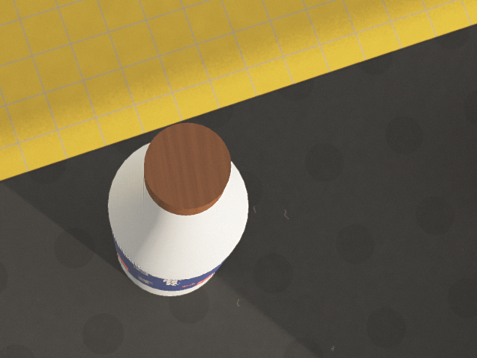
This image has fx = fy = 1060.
which is nearer, the bottle at [177, 209] or point [135, 219]
the bottle at [177, 209]
For this image, determine the depth of point [279, 74].
154.7 centimeters
Which is further into the scene, point [21, 1] or point [209, 271]?
point [21, 1]
Find the depth of point [118, 173].
45.0 centimeters
